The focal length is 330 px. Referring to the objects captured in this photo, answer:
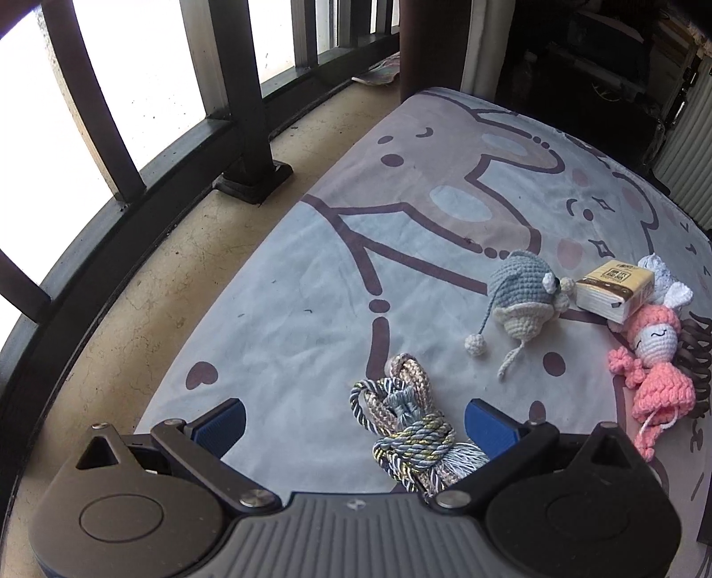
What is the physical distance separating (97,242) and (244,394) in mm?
178

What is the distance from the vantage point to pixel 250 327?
0.241m

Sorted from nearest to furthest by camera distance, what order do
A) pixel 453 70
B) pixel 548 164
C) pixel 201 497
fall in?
pixel 201 497 < pixel 548 164 < pixel 453 70

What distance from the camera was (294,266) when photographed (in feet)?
0.874

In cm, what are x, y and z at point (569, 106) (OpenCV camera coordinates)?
(52.1, -52.4, 54.3)

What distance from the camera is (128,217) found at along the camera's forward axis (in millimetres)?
223

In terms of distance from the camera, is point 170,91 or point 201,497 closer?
point 201,497

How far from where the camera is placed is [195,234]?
13.88 inches

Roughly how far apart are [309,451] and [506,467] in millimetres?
152

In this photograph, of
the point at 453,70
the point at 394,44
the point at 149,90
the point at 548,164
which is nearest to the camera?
the point at 149,90

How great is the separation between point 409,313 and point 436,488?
12.8 cm

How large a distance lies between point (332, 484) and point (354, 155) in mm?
338

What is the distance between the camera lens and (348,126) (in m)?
0.471

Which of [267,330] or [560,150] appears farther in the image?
[560,150]

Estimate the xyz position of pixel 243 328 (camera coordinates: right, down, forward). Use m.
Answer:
(-0.084, 0.004, 0.241)

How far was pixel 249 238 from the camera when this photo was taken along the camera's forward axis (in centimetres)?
35.1

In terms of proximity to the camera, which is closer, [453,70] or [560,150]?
[560,150]

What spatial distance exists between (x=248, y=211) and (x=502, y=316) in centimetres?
30.7

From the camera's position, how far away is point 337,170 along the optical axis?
13.37 inches

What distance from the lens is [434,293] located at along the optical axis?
25.1 centimetres

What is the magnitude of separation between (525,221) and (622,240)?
0.148 metres

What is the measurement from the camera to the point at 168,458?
74mm

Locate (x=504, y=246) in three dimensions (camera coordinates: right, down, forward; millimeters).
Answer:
(136, -70, 274)
